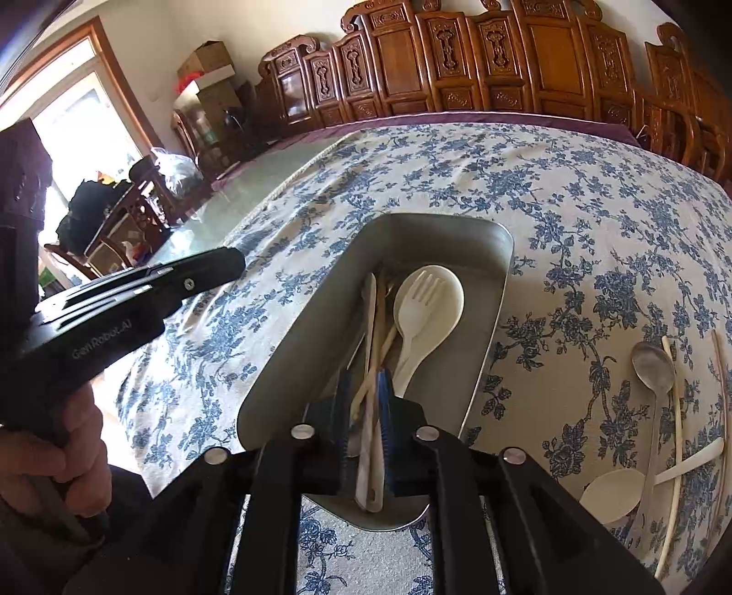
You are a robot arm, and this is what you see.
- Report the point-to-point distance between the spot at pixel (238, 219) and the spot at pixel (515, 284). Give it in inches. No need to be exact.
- 20 in
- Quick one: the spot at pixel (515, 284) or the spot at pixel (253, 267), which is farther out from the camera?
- The spot at pixel (253, 267)
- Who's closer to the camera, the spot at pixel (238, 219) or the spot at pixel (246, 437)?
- The spot at pixel (246, 437)
